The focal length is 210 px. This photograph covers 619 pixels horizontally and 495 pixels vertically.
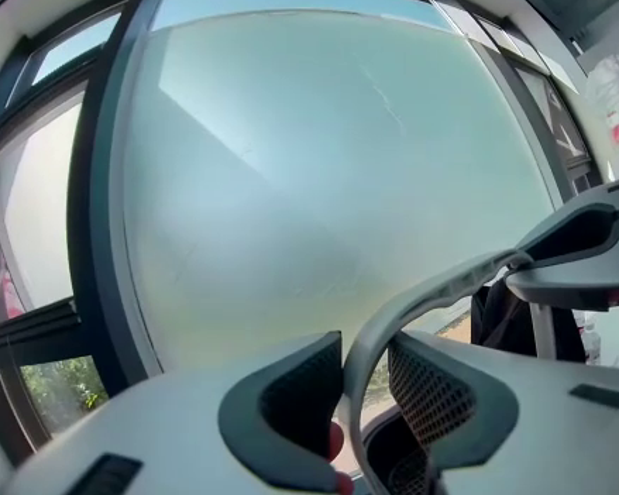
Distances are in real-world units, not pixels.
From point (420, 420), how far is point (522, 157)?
1136mm

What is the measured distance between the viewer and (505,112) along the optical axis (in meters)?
0.615

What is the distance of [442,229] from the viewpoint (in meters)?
0.522

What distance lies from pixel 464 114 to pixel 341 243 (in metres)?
0.712

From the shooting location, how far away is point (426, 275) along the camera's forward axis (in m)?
0.504

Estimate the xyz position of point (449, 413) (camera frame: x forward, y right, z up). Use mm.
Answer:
(57, 47, -64)

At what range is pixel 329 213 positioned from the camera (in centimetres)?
50.1

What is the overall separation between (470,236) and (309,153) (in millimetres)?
535

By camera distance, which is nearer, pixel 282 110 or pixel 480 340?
pixel 480 340

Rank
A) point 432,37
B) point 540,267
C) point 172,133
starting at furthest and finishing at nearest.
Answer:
point 432,37 > point 172,133 > point 540,267

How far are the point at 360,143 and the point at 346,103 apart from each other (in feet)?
0.458

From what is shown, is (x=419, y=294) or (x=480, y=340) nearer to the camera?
(x=419, y=294)

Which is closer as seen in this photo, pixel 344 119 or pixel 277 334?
pixel 277 334

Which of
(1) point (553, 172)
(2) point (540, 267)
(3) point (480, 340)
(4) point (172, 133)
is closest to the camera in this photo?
(2) point (540, 267)

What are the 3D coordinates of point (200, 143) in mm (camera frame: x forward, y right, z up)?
(492, -283, 252)

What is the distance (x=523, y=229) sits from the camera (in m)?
0.558

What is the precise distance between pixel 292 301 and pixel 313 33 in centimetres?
87.3

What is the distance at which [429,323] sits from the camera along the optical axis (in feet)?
1.604

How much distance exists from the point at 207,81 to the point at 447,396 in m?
0.777

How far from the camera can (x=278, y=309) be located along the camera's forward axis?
469 millimetres

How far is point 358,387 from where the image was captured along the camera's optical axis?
9.7 cm

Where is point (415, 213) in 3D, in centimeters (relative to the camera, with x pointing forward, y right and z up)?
(52.0, 28.3, 9.0)

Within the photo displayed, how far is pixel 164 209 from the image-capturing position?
0.473 meters
